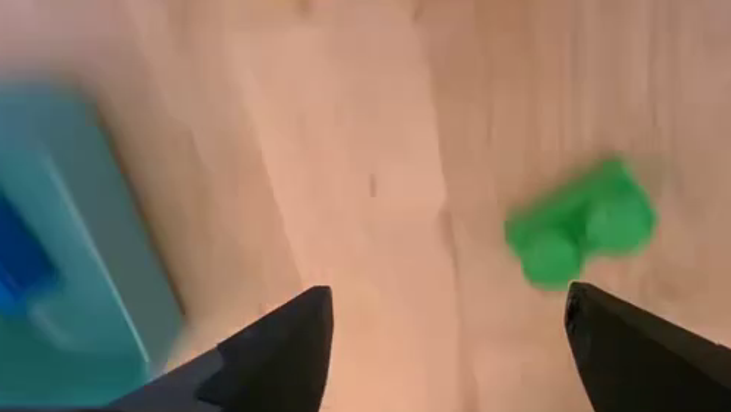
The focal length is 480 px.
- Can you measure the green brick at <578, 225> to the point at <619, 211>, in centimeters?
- Straight line: 1.9 cm.
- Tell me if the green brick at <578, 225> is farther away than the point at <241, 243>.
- no
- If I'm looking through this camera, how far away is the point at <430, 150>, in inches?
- I'd estimate 9.4 in.
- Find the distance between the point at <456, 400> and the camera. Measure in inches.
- The point at <456, 400> sits about 11.7 in away.
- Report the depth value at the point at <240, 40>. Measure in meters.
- 0.239 m.
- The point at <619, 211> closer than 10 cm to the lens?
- no
